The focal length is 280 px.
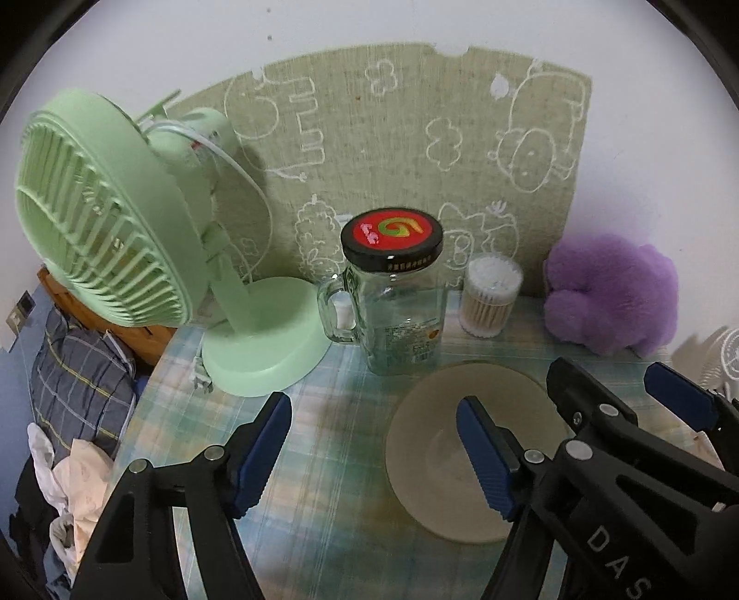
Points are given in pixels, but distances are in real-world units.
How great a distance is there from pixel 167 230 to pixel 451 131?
9.56 inches

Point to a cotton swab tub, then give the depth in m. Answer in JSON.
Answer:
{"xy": [490, 296], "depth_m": 0.245}

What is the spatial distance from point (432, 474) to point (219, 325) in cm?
28.7

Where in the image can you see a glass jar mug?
[397, 296]

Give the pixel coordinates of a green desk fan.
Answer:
[116,240]

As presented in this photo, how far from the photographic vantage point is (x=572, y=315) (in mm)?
243

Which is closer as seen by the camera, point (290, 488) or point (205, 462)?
point (205, 462)

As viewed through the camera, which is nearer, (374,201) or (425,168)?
(425,168)

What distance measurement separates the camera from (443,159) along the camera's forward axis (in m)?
0.24

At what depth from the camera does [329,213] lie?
11.97 inches

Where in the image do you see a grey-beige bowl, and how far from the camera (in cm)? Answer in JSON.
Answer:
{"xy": [434, 443], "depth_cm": 18.8}

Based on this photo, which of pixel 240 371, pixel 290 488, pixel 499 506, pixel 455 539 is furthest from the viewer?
pixel 240 371

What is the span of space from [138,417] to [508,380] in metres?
0.40

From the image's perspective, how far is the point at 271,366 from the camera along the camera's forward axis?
0.888ft

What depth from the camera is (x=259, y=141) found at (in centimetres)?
24.1

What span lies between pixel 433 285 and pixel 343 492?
0.582 feet

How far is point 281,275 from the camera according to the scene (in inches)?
15.09

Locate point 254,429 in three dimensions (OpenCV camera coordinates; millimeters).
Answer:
(-40, 37, 86)

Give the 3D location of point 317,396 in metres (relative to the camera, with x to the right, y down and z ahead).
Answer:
(-0.053, 0.072, 0.265)

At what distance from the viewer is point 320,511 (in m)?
0.19

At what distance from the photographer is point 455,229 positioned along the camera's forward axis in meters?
0.29
